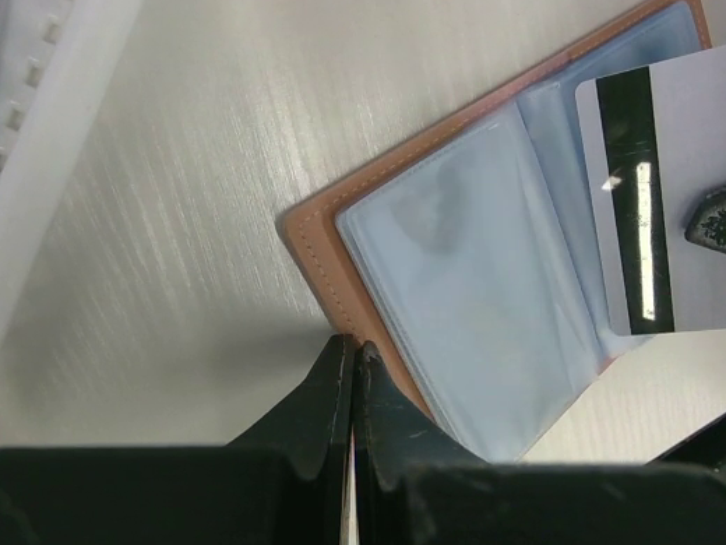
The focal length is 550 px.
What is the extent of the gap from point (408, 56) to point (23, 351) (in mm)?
117

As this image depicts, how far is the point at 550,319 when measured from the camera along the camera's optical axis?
170 mm

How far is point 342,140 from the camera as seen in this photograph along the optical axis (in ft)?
0.459

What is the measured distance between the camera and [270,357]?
141 millimetres

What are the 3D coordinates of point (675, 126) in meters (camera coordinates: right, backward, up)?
(0.083, -0.148, 0.039)

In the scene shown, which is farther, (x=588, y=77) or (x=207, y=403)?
(x=588, y=77)

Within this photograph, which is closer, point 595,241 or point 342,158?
point 342,158

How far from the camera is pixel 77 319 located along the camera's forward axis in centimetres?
12.0

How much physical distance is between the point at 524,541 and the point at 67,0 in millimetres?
127

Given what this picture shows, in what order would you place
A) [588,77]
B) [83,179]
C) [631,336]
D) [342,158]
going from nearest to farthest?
[83,179] → [342,158] → [588,77] → [631,336]

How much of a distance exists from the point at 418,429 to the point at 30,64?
0.104m

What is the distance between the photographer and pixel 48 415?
0.120m

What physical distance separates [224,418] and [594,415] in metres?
0.135

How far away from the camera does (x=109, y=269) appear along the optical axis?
0.121 m

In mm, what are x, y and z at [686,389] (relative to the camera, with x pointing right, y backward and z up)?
(129, -218, -46)

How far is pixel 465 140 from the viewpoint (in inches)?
5.84

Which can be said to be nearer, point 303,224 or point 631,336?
point 303,224

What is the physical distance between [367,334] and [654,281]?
90mm

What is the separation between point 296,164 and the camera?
136mm

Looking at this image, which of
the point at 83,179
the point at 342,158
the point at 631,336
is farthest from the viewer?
the point at 631,336

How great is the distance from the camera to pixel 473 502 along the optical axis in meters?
0.032

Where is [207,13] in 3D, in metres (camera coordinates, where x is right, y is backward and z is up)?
(-0.035, -0.122, 0.058)

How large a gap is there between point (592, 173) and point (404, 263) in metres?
0.065
